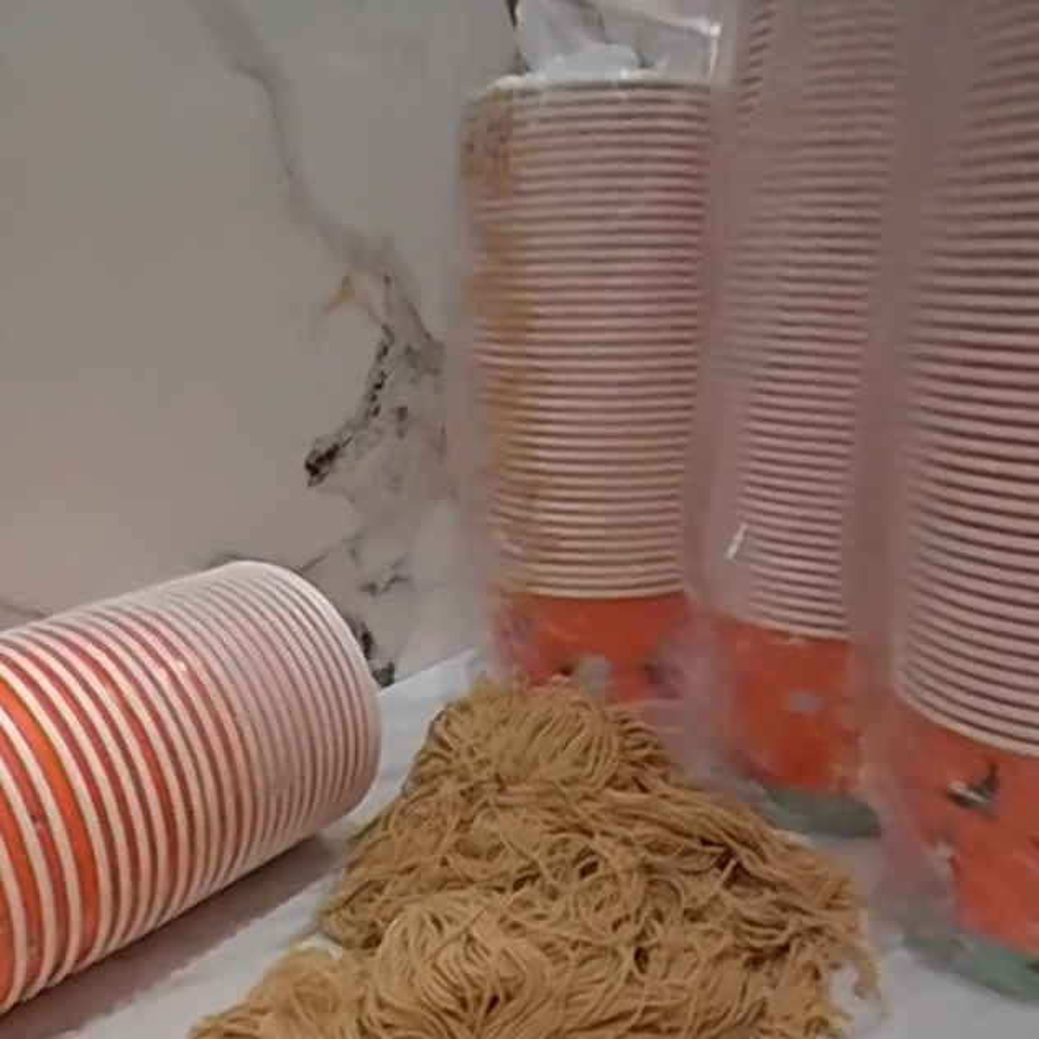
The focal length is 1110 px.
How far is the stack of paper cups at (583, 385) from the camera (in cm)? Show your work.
Edge pixels: (622, 73), (622, 701)
True size ≈ 38.8 cm
Size in the image = 701 - 73 = 628 px
Depth = focal length · true size / size in the image = 1110 · 38.8 / 628 = 68.6 cm
